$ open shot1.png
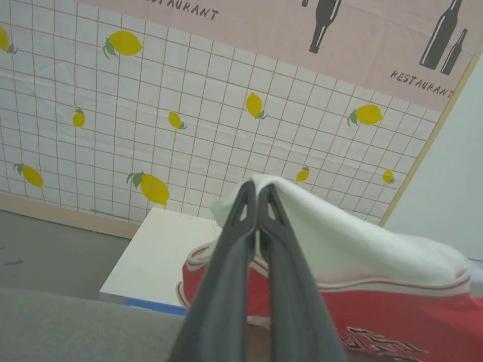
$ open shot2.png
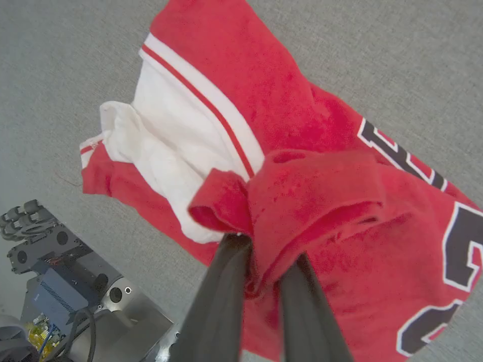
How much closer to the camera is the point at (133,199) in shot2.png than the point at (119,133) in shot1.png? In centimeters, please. 44.3
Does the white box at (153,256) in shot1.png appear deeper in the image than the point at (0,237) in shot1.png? no
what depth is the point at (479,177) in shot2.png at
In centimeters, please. 14.3
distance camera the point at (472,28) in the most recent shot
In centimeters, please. 14.5
